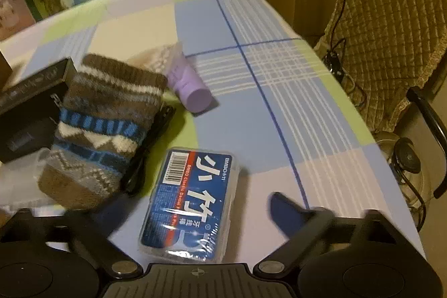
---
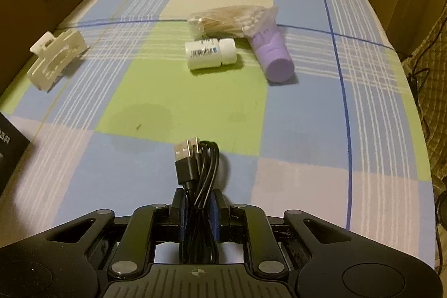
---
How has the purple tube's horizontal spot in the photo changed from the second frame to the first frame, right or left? left
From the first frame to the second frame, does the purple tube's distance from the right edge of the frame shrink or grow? shrink
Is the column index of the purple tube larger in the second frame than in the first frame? yes
